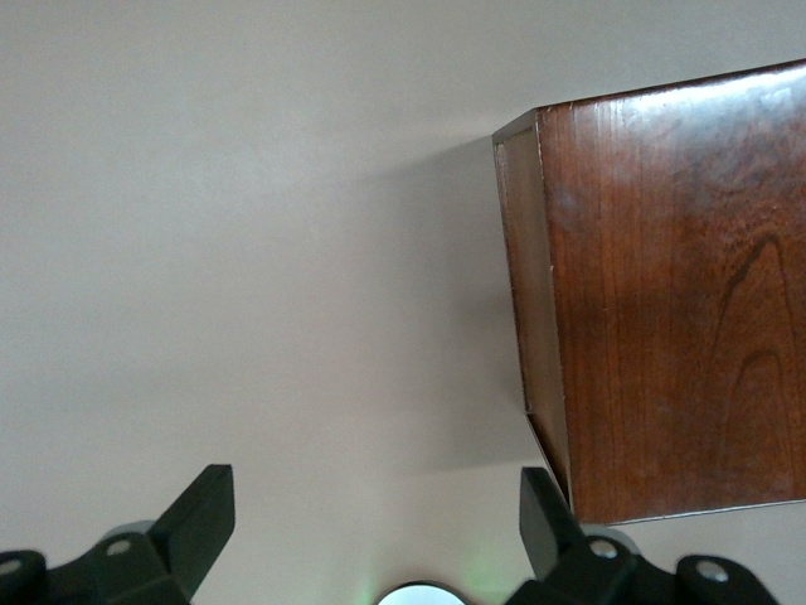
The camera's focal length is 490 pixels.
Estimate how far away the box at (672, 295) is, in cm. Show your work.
True size ≈ 33.8 cm
Opposite edges: (647, 89), (699, 510)
Apparent size = √((699 − 647)² + (510 − 89)²) = 424 px
Distance = focal length × true size ÷ apparent size = 490 × 33.8 ÷ 424 = 39.1 cm
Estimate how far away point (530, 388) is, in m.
0.56
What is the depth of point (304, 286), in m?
0.59
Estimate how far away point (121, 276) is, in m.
0.59
